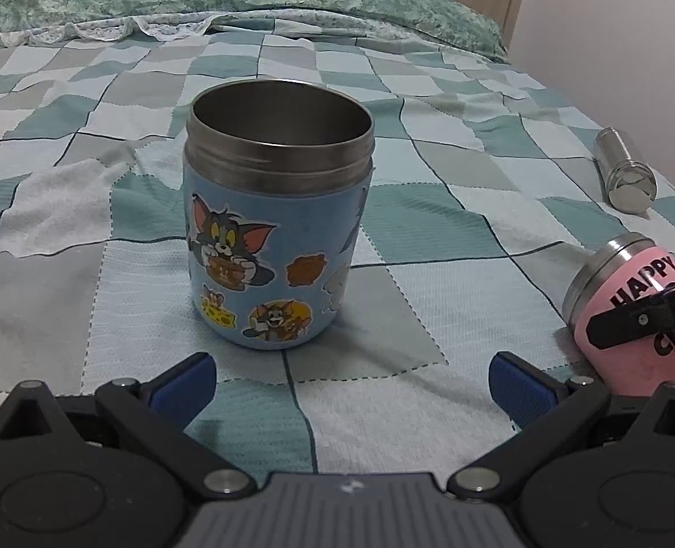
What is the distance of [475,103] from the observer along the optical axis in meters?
0.590

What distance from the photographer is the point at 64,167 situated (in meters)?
0.275

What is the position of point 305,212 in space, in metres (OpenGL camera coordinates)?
(-0.012, 0.023, -0.156)

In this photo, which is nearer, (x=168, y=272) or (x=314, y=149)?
(x=314, y=149)

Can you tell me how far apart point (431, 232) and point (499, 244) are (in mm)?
55

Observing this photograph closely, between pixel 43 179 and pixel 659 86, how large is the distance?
1.920m

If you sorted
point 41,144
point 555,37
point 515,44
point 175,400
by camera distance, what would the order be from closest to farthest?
1. point 175,400
2. point 41,144
3. point 555,37
4. point 515,44

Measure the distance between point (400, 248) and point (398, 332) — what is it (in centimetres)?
7.6

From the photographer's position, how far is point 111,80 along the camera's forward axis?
475 millimetres

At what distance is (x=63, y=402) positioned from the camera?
86 millimetres

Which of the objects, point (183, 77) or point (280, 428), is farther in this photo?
point (183, 77)

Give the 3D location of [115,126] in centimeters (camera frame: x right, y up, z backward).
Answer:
(-23.1, 14.8, -38.3)

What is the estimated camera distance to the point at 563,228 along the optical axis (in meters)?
0.351

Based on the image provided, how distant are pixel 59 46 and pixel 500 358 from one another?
88.7 cm

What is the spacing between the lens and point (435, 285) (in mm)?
268

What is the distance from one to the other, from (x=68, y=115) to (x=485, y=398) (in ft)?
1.590

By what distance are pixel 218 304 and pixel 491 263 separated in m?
0.195

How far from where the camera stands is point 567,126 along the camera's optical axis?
0.594 meters

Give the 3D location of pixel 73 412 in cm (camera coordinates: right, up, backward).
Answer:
(-6.2, -3.3, -8.3)

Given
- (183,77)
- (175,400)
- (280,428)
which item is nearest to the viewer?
(175,400)

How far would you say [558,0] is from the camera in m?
1.688

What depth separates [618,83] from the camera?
1.457 m

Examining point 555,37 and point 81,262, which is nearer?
point 81,262
